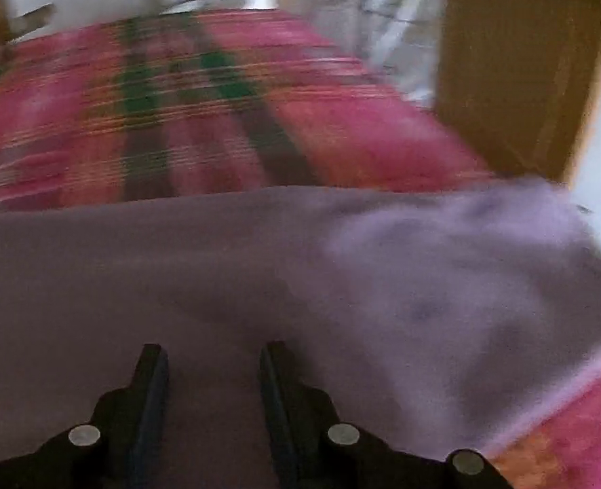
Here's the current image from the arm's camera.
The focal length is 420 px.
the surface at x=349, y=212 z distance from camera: 0.178 m.
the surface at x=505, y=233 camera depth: 0.178 m.
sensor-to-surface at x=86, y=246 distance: 0.158 m.
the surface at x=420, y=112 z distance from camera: 0.307 m.
